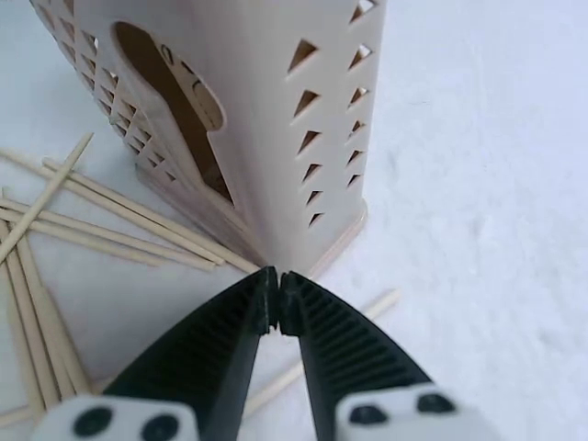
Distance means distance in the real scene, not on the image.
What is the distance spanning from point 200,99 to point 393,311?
0.137m

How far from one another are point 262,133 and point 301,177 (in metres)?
0.030

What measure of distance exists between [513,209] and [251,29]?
0.193 m

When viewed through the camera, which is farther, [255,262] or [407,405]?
[255,262]

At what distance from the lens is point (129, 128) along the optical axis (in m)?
0.201

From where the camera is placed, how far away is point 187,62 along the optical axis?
10.6 cm

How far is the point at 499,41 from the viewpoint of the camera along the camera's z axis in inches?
12.30

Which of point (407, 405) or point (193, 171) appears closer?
point (407, 405)

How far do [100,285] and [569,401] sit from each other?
233 mm

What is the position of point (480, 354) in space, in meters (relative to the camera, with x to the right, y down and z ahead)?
(0.082, 0.061, 0.191)

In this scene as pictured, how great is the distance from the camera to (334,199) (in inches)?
7.17

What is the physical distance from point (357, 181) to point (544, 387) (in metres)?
0.122

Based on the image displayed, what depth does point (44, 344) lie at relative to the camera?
0.691 feet

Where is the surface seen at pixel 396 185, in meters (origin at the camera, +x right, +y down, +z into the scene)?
(0.056, -0.021, 0.248)

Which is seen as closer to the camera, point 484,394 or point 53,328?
point 484,394

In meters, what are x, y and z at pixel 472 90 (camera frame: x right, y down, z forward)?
(0.117, -0.090, 0.286)

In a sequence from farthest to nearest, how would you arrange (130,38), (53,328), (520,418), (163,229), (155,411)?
1. (163,229)
2. (53,328)
3. (520,418)
4. (130,38)
5. (155,411)

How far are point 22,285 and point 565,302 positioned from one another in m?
0.282

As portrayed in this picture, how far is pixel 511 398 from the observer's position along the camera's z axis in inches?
7.09

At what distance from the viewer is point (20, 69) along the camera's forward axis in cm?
34.3

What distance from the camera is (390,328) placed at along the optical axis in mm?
201

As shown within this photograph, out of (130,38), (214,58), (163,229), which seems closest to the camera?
(214,58)

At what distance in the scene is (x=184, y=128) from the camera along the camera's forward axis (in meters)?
0.151
